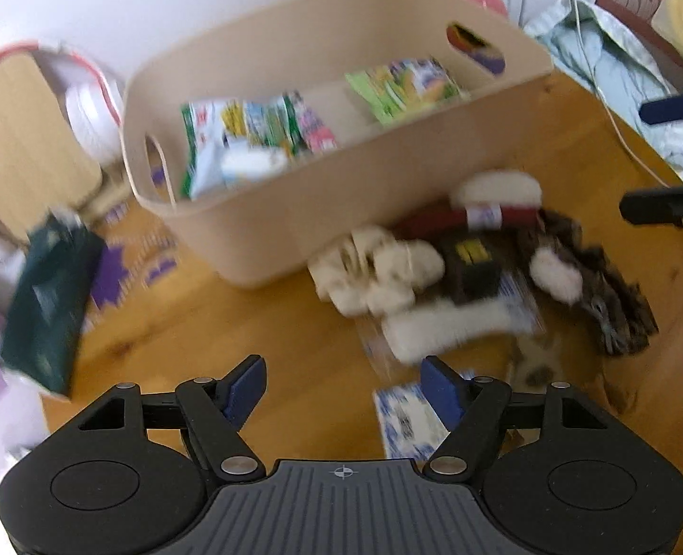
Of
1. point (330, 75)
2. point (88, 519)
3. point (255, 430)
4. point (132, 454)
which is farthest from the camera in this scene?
point (330, 75)

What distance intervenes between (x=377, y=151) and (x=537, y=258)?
0.447 ft

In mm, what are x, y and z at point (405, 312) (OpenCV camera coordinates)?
(42, 23, 230)

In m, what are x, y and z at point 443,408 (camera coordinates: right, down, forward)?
(0.033, 0.042, 0.105)

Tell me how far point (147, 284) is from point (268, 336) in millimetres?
124

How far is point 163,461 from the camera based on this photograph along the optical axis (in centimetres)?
5.8

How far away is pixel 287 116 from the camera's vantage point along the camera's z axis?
295 mm

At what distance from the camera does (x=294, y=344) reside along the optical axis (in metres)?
0.239

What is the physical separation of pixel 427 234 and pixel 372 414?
0.128 metres

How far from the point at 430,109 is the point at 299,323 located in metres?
0.162

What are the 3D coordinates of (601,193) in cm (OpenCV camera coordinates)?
(25.4, -8.4, 27.2)

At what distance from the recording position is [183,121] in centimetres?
27.2

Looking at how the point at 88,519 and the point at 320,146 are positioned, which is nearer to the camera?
the point at 88,519

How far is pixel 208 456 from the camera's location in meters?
0.063

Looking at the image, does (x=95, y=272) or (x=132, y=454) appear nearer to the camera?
(x=132, y=454)

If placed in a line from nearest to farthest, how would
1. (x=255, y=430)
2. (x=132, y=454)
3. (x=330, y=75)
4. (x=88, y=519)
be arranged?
1. (x=88, y=519)
2. (x=132, y=454)
3. (x=255, y=430)
4. (x=330, y=75)

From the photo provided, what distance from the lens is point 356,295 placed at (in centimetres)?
22.5

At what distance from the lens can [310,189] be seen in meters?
0.172

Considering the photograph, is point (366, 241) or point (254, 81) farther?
point (254, 81)

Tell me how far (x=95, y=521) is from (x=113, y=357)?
0.840ft

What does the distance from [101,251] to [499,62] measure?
1.331 feet

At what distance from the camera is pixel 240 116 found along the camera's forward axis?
0.252m

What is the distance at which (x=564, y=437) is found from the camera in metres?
0.063
